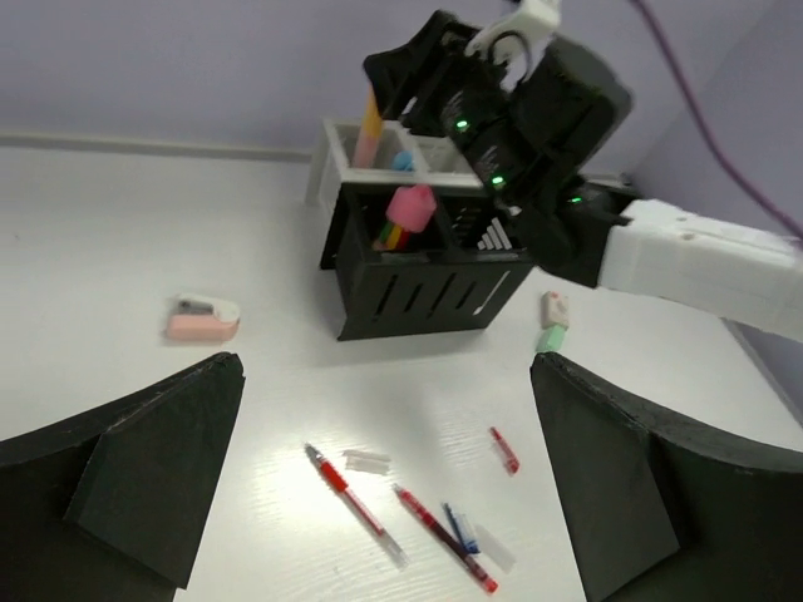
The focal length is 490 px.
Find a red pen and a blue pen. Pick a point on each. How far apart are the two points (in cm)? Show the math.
Red pen: pixel (324, 467), depth ≈ 43.6 cm
Blue pen: pixel (461, 527), depth ≈ 44.8 cm
Offset in the image plane ≈ 13.7 cm
Depth offset = 44.8 − 43.6 = 1.2 cm
Straight-line distance = √(offset in the image plane² + depth offset²) = √(13.7² + 1.2²) = 13.8 cm
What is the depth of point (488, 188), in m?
0.38
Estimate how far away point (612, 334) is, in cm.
66.5
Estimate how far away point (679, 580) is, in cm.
7.5
